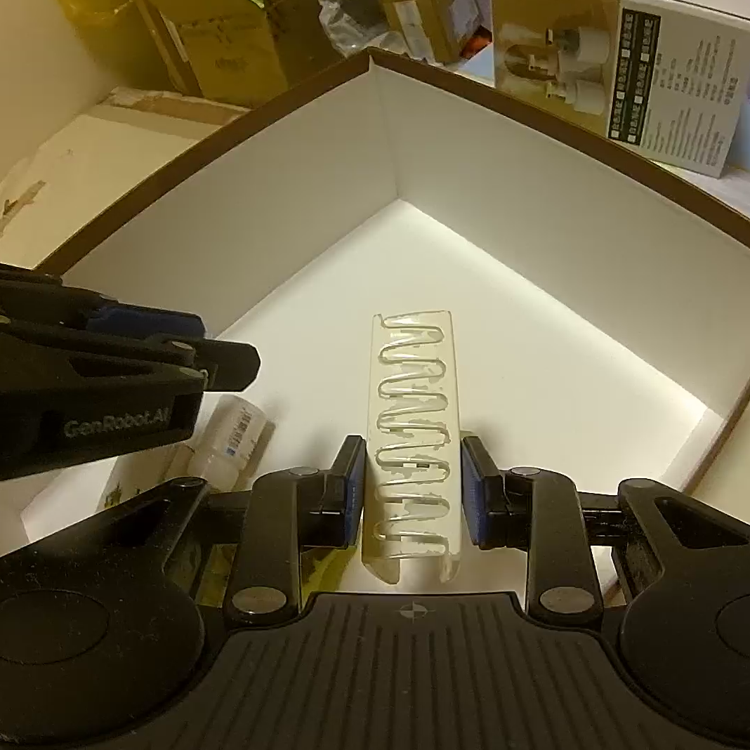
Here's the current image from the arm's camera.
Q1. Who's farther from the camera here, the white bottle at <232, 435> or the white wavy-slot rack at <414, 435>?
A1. the white bottle

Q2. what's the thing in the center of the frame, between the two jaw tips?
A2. a clear plastic piece with wavy slots

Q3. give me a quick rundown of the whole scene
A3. A black gripper is holding a translucent slotted plastic piece over a white-lined open box. A white bottle lies in the box on the left, near another black gripper arm marked GenRobot.AI. Cardboard boxes and some plastic packaging sit behind the box.

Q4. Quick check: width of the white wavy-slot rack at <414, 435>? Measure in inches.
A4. approximately 0.9 in

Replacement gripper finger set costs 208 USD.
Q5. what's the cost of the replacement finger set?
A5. 208 USD

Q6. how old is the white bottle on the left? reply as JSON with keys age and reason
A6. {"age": null, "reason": "can't tell the bottle's age from a photo"}

